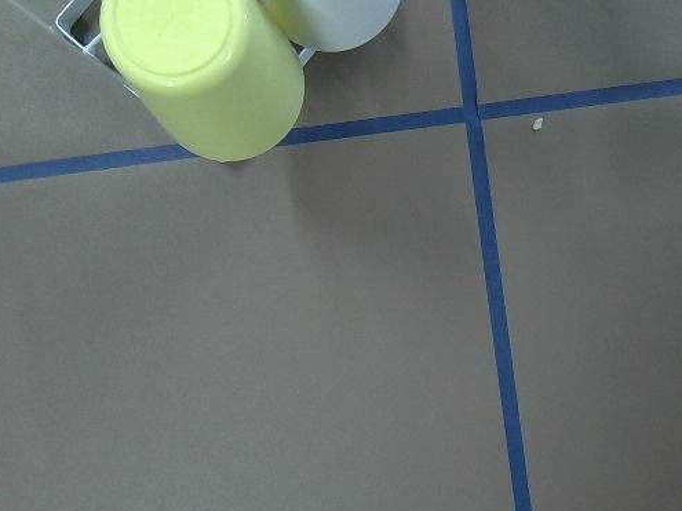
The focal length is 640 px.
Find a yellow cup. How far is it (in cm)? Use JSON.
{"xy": [190, 39], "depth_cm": 23.6}
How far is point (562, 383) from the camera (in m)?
0.39
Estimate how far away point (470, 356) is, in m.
0.39
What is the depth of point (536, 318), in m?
0.39
